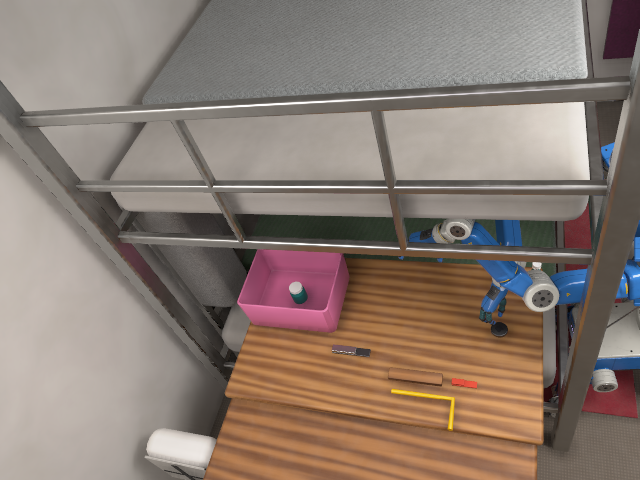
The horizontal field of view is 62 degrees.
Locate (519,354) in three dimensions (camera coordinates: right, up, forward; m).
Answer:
(0.660, -0.379, 1.769)

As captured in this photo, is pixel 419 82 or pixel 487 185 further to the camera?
pixel 419 82

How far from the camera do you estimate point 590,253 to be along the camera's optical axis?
1.311 meters

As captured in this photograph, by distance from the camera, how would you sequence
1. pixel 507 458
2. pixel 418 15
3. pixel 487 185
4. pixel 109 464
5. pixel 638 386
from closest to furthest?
pixel 487 185 < pixel 507 458 < pixel 418 15 < pixel 109 464 < pixel 638 386

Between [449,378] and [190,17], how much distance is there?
1862 millimetres

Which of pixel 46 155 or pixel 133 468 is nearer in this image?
pixel 46 155

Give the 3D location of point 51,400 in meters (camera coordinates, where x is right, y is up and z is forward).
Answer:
(-0.867, -0.518, 1.726)

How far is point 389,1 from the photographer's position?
183.9 cm

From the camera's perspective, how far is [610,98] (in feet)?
3.169

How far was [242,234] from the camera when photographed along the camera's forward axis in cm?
161.7

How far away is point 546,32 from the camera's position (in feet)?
4.947

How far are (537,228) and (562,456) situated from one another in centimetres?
94.9

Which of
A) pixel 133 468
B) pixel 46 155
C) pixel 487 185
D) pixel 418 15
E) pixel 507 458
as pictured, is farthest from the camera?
pixel 133 468

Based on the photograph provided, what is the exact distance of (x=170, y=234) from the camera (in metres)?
1.730

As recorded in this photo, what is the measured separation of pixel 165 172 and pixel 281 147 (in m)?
0.369

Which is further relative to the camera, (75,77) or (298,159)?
(75,77)

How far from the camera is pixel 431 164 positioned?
1.370m

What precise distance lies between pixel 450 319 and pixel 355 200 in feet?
2.376

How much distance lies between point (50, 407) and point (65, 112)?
0.960 meters

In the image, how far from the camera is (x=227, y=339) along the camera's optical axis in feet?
7.828

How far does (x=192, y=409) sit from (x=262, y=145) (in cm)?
147.2

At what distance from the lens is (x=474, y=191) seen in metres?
1.228

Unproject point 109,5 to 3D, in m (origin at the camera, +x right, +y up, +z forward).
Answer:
(-0.750, 0.836, 1.904)
